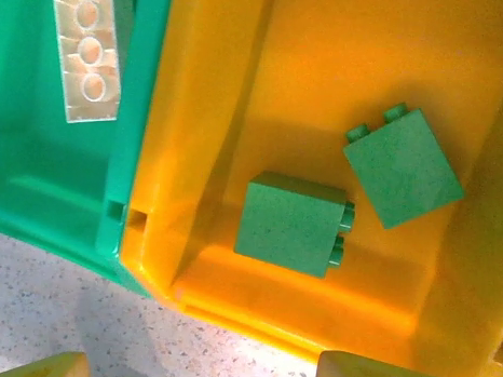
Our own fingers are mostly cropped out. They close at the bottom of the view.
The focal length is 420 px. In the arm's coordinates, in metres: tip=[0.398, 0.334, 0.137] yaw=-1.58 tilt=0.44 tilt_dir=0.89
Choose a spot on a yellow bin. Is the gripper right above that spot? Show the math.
Yellow bin: pixel (291, 46)
Spot straight below the gripper: (275, 261)
Error right in the image ~ 0.000 m
Error up in the image ~ 0.088 m
Image right, in the arm's axes = (cos(yaw), sin(yaw)) = (cos(-1.58), sin(-1.58)) = (-0.009, -1.000)
Image up, in the arm's axes = (-sin(yaw), cos(yaw)) = (1.000, -0.009)
Move = error right * image right + error up * image up = 0.000 * (-0.009, -1.000) + 0.088 * (1.000, -0.009) = (0.088, -0.001) m
Target = tip + move = (0.398, 0.334) + (0.088, -0.001) = (0.486, 0.333) m
Distance to move = sqrt(0.088**2 + (-0.001)**2) = 0.088 m
Lined up (within 0.02 m)? 0.088 >= 0.02, so no
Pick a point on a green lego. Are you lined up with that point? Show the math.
Green lego: pixel (406, 176)
Spot straight below the gripper: (275, 261)
Error right in the image ~ 0.048 m
Error up in the image ~ 0.034 m
Image right, in the arm's axes = (cos(yaw), sin(yaw)) = (cos(-1.58), sin(-1.58)) = (-0.009, -1.000)
Image up, in the arm's axes = (-sin(yaw), cos(yaw)) = (1.000, -0.009)
Move = error right * image right + error up * image up = 0.048 * (-0.009, -1.000) + 0.034 * (1.000, -0.009) = (0.034, -0.048) m
Target = tip + move = (0.398, 0.334) + (0.034, -0.048) = (0.432, 0.286) m
Distance to move = sqrt(0.034**2 + (-0.048)**2) = 0.059 m
Lined up (within 0.02 m)? 0.059 >= 0.02, so no
